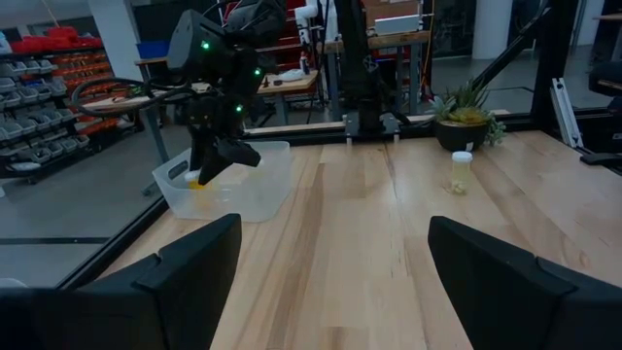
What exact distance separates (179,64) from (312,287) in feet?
0.993

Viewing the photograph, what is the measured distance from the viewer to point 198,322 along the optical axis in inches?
2.94

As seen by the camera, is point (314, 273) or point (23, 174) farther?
point (23, 174)

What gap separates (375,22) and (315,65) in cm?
60.3

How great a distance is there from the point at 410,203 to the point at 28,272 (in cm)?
241.3

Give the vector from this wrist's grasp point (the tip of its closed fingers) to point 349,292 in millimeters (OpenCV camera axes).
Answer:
(27, 99, 217)

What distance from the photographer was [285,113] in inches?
100.55

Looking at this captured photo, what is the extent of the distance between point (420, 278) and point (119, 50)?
520.0 cm

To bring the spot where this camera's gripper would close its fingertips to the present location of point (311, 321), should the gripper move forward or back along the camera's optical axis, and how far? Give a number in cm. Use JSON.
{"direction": "forward", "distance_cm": 18.9}

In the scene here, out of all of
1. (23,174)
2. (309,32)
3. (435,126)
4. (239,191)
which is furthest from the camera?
(23,174)

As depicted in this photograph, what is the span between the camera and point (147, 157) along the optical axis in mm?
3625

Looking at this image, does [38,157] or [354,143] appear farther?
[38,157]

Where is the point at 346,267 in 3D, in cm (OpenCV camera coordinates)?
(3.8, 10.2, 36.0)

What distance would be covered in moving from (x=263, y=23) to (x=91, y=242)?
231.6cm

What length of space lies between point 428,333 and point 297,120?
120.24 inches

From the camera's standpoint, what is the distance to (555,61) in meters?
0.617

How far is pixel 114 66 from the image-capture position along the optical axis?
14.321 ft

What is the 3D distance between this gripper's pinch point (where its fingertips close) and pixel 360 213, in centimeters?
35.7

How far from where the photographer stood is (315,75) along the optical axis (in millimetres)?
2341

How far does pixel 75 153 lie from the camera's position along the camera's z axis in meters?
3.746

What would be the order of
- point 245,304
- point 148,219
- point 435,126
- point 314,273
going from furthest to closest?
point 435,126
point 148,219
point 314,273
point 245,304

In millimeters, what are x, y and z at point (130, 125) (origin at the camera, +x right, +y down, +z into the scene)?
(-2654, -759, 4533)

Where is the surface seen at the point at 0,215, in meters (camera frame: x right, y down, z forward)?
(-2.700, 0.320, 2.688)

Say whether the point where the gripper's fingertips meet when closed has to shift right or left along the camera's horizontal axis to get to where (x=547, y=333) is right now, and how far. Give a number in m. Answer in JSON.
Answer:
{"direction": "right", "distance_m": 0.036}

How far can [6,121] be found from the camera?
321.7cm

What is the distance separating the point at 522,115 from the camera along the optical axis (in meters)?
0.702

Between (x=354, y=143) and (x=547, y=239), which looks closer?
(x=547, y=239)
